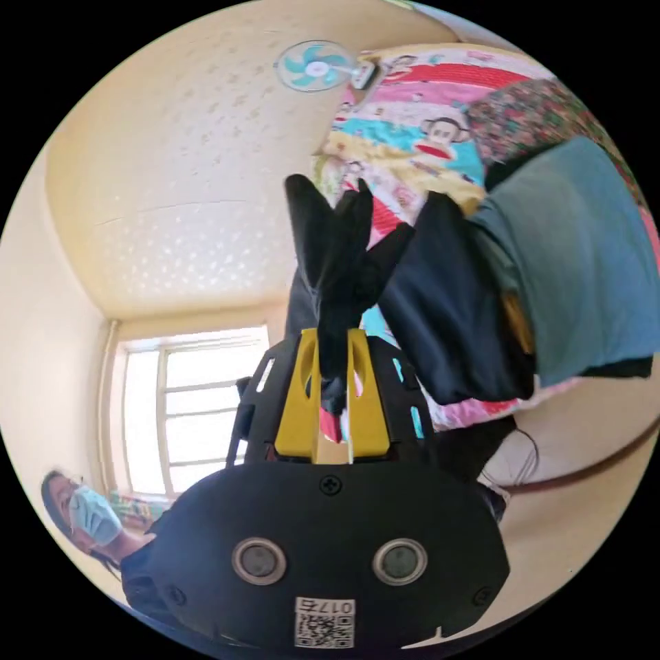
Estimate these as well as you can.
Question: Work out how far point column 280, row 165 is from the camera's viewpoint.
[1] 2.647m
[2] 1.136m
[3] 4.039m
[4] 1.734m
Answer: [2] 1.136m

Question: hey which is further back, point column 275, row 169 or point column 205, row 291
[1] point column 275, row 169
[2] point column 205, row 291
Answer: [2] point column 205, row 291

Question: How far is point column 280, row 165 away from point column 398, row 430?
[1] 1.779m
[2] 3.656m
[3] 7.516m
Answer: [1] 1.779m

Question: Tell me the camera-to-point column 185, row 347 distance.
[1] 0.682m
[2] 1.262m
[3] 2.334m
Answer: [3] 2.334m

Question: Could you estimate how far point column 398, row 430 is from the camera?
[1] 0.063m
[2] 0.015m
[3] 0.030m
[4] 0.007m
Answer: [1] 0.063m

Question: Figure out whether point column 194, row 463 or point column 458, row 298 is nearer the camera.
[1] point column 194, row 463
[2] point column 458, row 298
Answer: [2] point column 458, row 298

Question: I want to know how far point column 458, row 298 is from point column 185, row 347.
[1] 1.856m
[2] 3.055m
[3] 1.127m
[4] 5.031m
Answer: [2] 3.055m

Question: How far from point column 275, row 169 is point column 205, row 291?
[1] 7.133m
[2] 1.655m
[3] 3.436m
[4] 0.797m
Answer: [2] 1.655m

